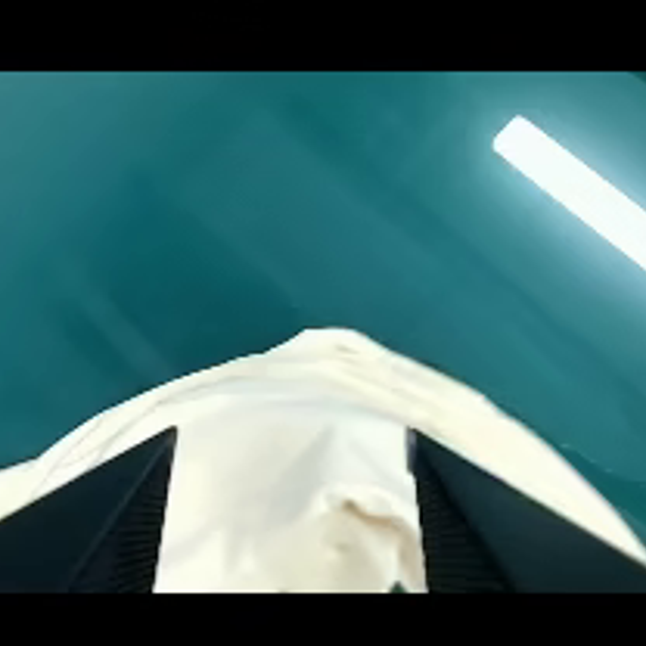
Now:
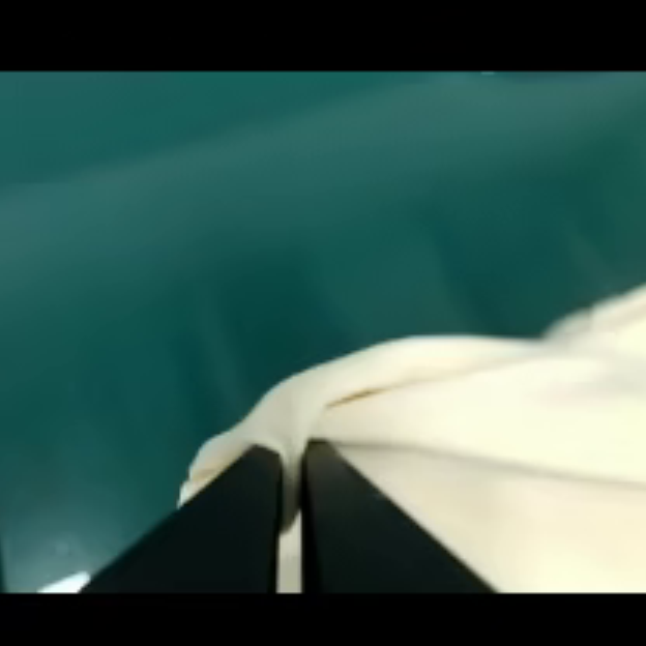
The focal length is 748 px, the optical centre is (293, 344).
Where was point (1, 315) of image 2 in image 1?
out of view
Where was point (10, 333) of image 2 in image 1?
out of view
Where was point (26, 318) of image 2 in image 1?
out of view
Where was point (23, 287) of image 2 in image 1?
out of view
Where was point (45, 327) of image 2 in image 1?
out of view
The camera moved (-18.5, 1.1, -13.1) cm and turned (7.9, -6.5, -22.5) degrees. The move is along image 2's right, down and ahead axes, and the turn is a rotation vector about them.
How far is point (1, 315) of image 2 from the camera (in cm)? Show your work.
In image 1: out of view, so can't triangulate
Depth by eye ~ 61.6 cm
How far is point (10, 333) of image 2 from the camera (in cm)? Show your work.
In image 1: out of view, so can't triangulate
Depth by eye ~ 60.9 cm
